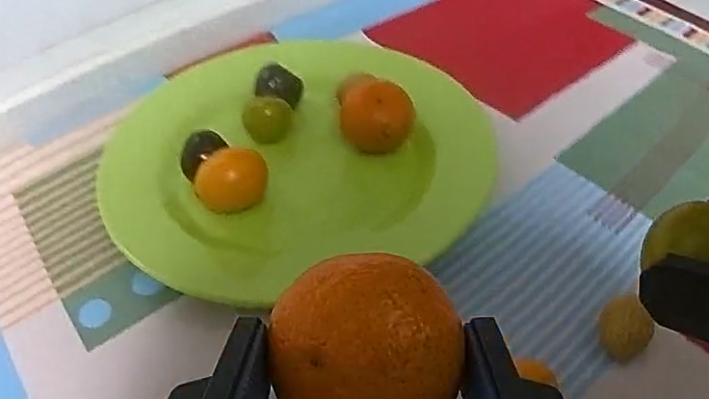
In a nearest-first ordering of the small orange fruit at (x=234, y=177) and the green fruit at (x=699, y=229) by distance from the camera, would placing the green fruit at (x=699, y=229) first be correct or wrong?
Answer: Correct.
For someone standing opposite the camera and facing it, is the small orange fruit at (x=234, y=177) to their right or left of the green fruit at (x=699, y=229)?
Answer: Right.
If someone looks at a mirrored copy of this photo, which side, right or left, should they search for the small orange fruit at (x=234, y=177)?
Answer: Right.
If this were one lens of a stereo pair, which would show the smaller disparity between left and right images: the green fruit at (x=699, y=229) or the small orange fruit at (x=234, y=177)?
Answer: The small orange fruit.
